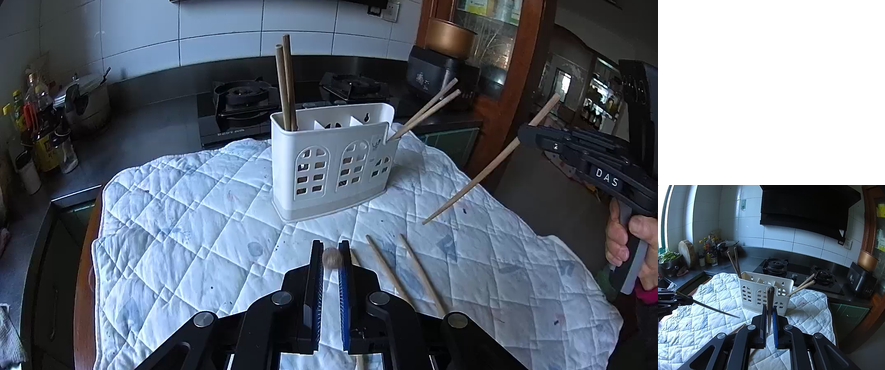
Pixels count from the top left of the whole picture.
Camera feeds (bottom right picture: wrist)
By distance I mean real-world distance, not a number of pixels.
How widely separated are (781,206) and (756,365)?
108.3 centimetres

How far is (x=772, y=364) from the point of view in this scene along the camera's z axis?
0.644ft

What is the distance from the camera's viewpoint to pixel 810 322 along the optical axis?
0.344m

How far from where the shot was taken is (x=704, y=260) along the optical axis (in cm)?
78.5

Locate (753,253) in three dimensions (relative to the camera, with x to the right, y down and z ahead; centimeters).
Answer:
(-21.0, -28.1, 108.9)

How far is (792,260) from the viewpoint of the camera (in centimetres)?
102.9

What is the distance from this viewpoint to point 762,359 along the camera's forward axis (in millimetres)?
208

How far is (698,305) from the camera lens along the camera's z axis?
35.0 cm

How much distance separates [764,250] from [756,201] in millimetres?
603

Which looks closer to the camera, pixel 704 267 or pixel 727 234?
pixel 704 267

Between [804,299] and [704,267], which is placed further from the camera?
[704,267]

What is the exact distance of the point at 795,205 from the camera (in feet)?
2.327

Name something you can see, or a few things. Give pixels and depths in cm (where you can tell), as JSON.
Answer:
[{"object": "dark cooker", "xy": [862, 280]}, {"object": "black gas hob", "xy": [784, 271], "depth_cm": 78.9}]

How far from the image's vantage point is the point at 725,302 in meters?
0.399

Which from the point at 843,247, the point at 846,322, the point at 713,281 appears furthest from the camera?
the point at 843,247

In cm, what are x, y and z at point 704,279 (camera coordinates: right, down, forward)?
(-60.7, 0.7, 73.3)

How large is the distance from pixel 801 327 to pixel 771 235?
0.931m

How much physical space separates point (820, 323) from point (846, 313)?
46.4cm
